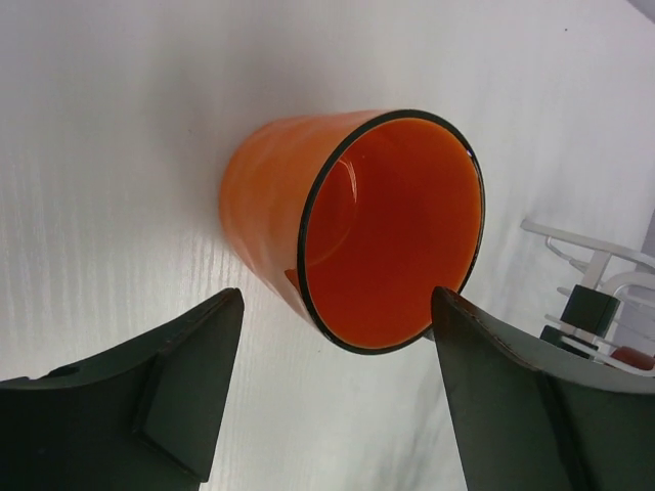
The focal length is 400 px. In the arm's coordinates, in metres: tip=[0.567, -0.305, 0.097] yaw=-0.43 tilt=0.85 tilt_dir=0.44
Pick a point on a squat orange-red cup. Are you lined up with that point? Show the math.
Squat orange-red cup: at (353, 210)
Where the gripper would land if lowered vertically: (256, 256)
Error right in the image: about 0.051 m
Error up in the image: about 0.020 m
Image right, in the arm's axes = (cos(yaw), sin(yaw)) = (cos(-0.43), sin(-0.43)) = (0.909, -0.417)
Image up, in the arm's axes = (-sin(yaw), cos(yaw)) = (0.417, 0.909)
Move = error right * image right + error up * image up = 0.051 * (0.909, -0.417) + 0.020 * (0.417, 0.909) = (0.055, -0.003) m
Goal = tip + move = (0.567, -0.305) + (0.055, -0.003) = (0.622, -0.308) m
Distance to move = sqrt(0.055^2 + (-0.003)^2) = 0.055 m
Lined up (within 0.02 m)? 0.055 >= 0.02, so no
